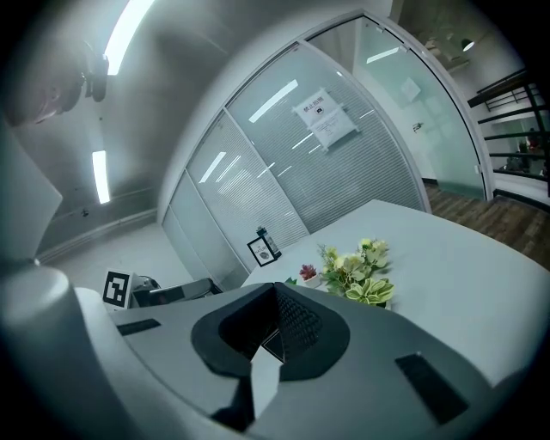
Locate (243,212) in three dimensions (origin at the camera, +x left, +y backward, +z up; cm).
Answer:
(37.8, -153.2, 7.8)

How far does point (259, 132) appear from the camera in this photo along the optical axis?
1.156m

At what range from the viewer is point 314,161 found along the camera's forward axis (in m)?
1.043

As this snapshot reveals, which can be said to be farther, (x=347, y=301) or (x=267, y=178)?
(x=267, y=178)

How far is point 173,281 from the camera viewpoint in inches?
102.77

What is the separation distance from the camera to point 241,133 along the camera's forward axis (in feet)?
4.016

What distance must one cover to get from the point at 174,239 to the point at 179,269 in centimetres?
83.8

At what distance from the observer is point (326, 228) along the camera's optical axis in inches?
33.87

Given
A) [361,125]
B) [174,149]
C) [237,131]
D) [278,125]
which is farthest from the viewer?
[174,149]

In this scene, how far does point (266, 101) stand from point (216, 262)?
7.996 ft

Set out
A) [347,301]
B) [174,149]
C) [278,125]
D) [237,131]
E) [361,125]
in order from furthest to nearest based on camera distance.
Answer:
[174,149] > [237,131] > [278,125] > [361,125] > [347,301]

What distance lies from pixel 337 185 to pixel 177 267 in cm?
389.9

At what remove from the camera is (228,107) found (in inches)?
46.85

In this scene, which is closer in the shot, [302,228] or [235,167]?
[302,228]

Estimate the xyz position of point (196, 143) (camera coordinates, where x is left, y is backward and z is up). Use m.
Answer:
(1.098, -1.498, 1.064)

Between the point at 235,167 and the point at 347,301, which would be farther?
the point at 235,167

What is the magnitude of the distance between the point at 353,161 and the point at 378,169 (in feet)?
0.712

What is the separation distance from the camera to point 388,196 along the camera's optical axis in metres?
0.868

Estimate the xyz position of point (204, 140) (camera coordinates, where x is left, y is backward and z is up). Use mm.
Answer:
(948, -1474, 1066)

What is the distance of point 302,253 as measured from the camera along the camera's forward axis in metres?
0.734

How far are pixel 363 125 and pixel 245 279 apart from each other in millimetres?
2386

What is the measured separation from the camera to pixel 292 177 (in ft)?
3.835

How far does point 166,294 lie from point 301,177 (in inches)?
46.37
